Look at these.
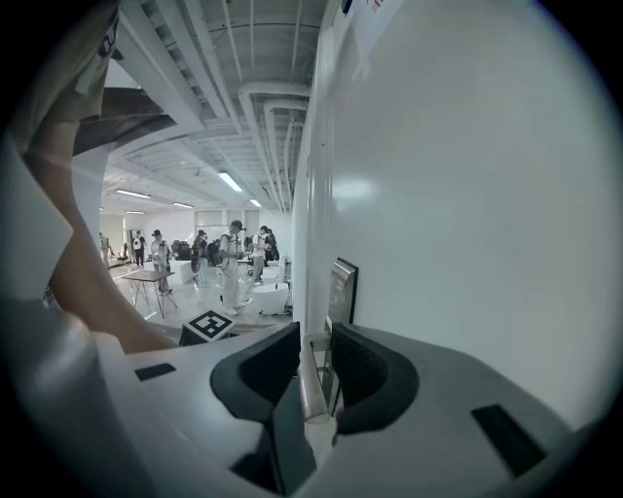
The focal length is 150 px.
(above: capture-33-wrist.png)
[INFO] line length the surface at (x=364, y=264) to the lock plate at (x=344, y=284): 5.0cm.
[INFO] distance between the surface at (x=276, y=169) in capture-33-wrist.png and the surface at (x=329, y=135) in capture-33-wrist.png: 222.1cm.
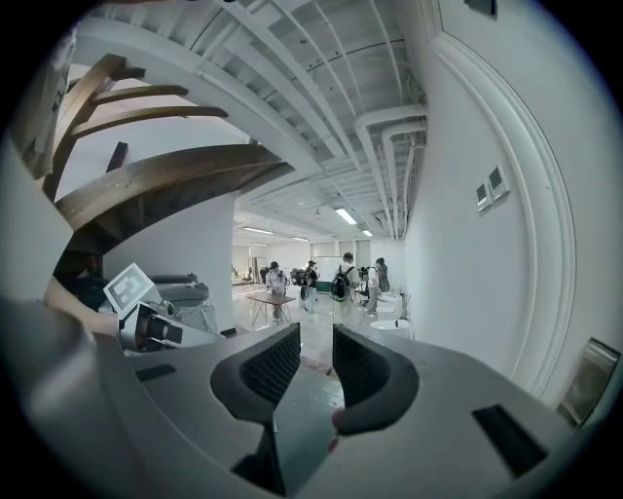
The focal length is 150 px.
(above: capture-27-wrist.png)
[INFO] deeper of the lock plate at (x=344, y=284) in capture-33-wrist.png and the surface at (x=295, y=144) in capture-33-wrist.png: The surface at (x=295, y=144) in capture-33-wrist.png.
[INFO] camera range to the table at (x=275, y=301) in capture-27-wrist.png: 293.4cm.
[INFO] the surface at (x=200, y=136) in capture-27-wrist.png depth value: 152.3cm.
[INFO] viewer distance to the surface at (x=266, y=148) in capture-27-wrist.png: 121.8cm.
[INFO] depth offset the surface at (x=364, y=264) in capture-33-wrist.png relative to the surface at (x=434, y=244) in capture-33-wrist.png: 8.2cm.
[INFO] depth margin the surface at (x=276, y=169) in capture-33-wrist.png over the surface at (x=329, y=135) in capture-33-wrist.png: 182.8cm.
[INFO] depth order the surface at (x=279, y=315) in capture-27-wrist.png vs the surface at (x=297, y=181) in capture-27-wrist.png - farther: The surface at (x=279, y=315) in capture-27-wrist.png.
